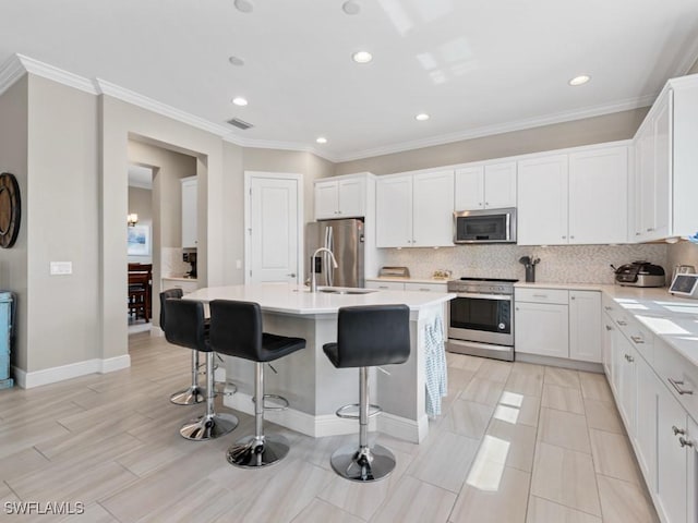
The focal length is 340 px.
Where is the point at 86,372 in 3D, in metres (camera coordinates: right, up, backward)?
(-2.68, -1.13, -3.47)

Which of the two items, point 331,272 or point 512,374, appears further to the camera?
point 331,272

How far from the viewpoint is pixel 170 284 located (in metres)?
5.30

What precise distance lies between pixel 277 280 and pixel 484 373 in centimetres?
311

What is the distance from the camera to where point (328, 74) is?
128 inches

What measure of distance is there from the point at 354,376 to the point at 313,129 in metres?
3.51

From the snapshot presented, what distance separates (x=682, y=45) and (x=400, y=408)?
11.9 ft

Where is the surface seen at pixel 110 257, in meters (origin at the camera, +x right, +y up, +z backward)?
(-2.52, 0.04, -3.59)

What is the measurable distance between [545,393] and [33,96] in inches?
212

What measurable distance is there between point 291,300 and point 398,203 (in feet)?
10.2

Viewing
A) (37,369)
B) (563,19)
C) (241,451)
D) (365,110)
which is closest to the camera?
(241,451)

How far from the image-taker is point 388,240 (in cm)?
507

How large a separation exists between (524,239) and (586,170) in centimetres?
95

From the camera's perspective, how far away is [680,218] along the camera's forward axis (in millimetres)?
2352

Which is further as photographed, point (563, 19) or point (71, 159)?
point (71, 159)

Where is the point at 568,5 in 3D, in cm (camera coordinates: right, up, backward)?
(150, 175, -232)

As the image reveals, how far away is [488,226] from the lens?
4270mm

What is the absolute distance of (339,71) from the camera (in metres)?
3.18

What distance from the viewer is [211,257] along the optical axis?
4609 millimetres

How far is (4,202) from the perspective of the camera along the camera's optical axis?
3357 millimetres

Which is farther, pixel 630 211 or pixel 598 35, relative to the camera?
pixel 630 211

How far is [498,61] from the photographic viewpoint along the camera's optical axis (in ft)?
9.80

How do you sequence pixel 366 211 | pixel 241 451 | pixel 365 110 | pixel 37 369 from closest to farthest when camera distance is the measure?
pixel 241 451 < pixel 37 369 < pixel 365 110 < pixel 366 211
